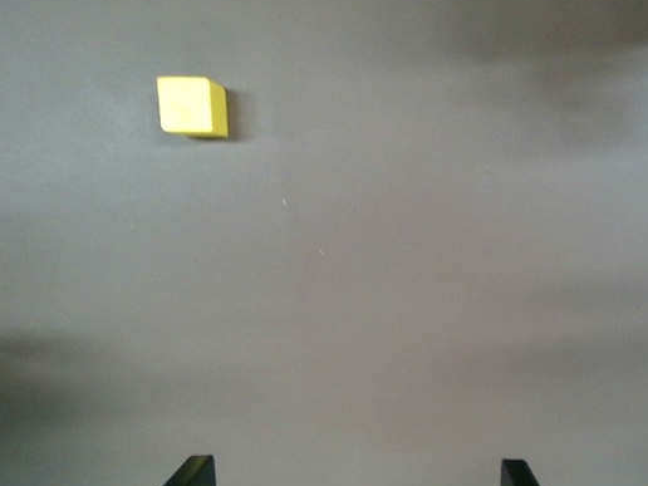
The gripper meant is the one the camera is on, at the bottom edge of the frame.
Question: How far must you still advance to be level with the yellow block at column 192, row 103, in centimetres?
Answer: Something like 32.7 cm.

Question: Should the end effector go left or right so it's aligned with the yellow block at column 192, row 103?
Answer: Pretty sure it's left.

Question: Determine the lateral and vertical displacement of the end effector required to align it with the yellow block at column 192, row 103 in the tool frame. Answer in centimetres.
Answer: Shift 18.0 cm to the left and 20.7 cm up.

